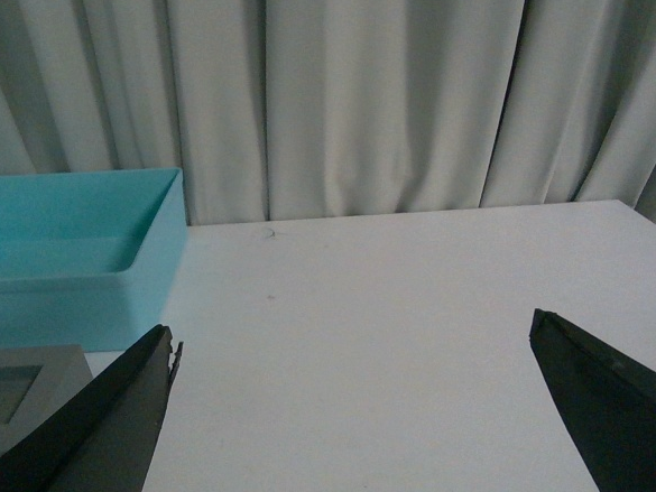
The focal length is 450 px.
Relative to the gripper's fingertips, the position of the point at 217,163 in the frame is higher.
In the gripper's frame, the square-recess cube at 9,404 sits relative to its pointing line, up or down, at 8.1 inches down.
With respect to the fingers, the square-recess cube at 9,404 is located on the left.
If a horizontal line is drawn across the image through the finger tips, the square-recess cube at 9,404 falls below it.
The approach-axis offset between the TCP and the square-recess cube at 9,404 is 5.5 inches.
